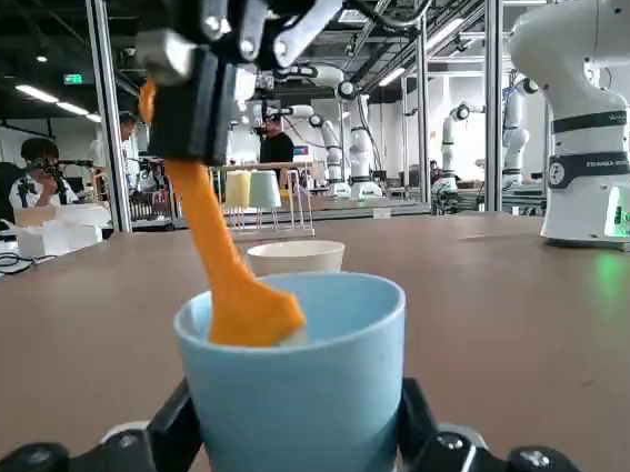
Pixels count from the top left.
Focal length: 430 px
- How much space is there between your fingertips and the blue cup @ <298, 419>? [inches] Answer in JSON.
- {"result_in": 2.1}
